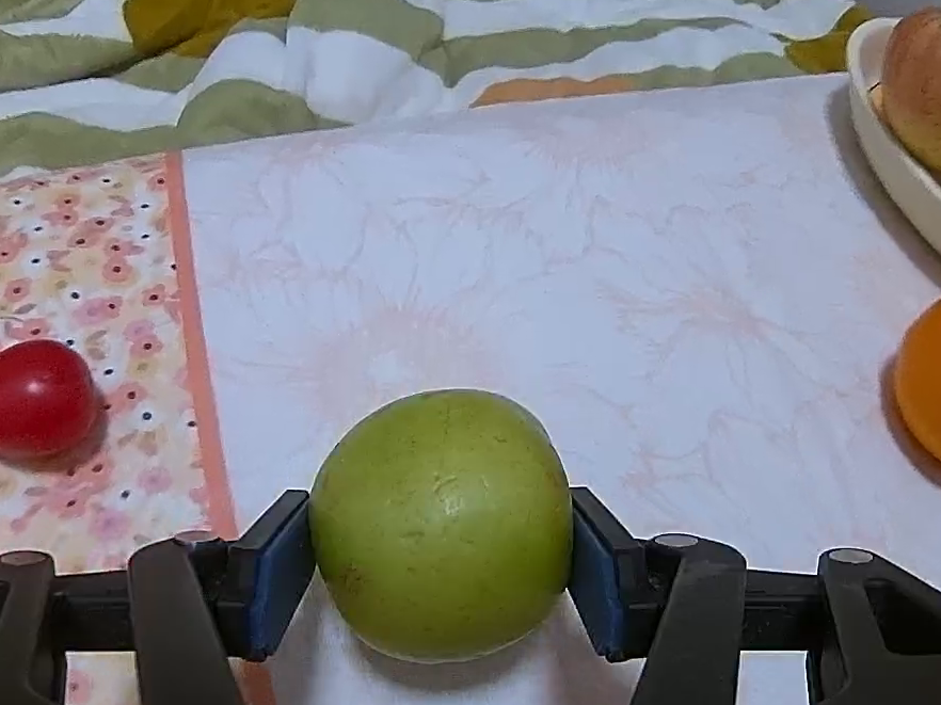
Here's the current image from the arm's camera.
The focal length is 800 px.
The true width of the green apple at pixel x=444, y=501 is 44 mm.
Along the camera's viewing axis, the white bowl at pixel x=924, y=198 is 263 mm out.
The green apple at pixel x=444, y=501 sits 125 mm from the camera.
